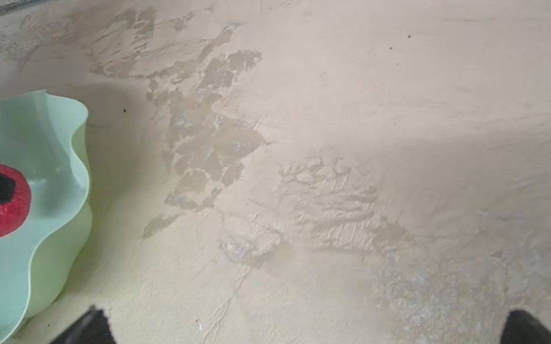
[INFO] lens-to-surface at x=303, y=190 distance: 282 millimetres.
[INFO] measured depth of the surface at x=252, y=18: 386 millimetres.
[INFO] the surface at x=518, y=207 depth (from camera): 216 millimetres.
